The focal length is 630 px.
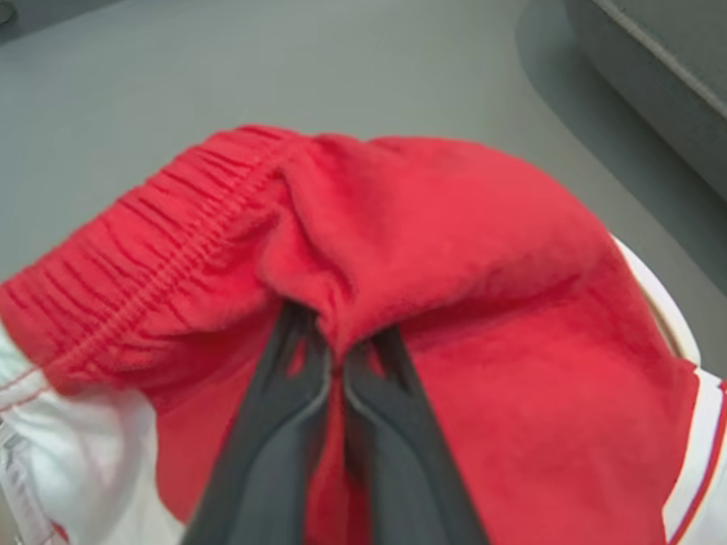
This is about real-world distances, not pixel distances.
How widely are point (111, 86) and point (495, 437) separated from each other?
487mm

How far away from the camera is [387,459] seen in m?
0.073

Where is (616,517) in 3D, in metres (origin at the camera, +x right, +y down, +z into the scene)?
(0.044, 0.043, 0.113)

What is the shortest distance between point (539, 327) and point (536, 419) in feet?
0.059

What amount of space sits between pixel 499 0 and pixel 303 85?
0.208 m

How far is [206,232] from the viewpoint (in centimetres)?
10.0

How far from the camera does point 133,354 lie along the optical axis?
9.5cm

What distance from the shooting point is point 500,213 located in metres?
0.109

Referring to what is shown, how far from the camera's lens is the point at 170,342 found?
9.5 centimetres

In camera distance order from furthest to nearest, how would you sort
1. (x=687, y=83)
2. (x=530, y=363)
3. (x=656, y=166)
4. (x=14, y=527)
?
(x=656, y=166) → (x=687, y=83) → (x=14, y=527) → (x=530, y=363)

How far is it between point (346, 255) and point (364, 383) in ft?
0.069

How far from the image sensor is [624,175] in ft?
1.654

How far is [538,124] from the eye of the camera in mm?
520

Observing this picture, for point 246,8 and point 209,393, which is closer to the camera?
point 209,393

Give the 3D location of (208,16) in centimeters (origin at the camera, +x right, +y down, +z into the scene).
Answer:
(-13.7, -22.7, 54.5)

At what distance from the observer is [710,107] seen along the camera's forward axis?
400 millimetres

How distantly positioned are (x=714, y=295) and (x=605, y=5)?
0.217m

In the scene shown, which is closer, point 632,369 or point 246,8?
point 632,369

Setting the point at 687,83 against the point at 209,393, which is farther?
the point at 687,83

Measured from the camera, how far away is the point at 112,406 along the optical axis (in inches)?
3.95

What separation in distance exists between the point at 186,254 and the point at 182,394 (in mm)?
24

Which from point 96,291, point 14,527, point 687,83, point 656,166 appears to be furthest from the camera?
point 656,166

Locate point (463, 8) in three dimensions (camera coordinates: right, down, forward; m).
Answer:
(0.091, -0.240, 0.574)
